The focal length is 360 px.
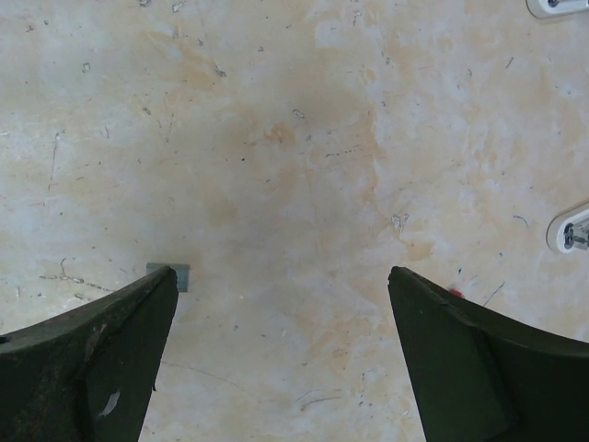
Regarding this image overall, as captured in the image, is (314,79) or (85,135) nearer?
(85,135)

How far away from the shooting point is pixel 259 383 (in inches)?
8.19

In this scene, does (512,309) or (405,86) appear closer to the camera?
(405,86)

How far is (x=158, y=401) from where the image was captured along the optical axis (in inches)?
7.52

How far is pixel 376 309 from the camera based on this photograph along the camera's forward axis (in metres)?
0.224

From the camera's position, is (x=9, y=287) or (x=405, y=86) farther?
(x=405, y=86)

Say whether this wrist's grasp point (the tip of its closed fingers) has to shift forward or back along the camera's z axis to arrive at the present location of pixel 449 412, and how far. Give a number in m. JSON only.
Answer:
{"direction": "back", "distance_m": 0.053}

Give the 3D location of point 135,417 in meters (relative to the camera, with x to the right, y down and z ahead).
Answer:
(-0.048, 0.058, 0.108)

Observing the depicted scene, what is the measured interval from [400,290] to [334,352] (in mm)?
102

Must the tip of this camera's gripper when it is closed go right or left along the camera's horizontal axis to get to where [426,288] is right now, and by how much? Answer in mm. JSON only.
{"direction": "right", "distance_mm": 46}

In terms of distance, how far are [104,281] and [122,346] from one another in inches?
3.29

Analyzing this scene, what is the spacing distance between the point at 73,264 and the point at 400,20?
8.04 inches

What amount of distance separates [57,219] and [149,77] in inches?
2.95

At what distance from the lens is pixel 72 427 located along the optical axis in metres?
0.076

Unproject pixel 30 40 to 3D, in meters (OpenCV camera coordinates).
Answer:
(-0.105, -0.073, 0.143)

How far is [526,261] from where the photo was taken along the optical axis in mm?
257

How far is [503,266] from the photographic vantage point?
25.1 centimetres

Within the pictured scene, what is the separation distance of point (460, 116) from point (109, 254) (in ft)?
0.679

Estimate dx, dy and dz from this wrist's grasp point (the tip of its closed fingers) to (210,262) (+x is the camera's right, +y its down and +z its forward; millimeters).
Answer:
(-39, 0, 36)

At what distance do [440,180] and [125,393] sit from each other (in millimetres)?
195

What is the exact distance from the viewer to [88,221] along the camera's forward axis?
0.534ft

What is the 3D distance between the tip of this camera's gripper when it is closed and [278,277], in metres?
0.050

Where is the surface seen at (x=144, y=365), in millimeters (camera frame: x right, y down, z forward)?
(-48, 45, 114)

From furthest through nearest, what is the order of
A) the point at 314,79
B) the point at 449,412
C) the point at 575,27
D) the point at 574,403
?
1. the point at 575,27
2. the point at 314,79
3. the point at 449,412
4. the point at 574,403

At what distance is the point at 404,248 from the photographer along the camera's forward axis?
22.0 cm

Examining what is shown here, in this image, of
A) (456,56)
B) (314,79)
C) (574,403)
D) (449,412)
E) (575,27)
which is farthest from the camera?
(575,27)

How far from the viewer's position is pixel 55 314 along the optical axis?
166mm
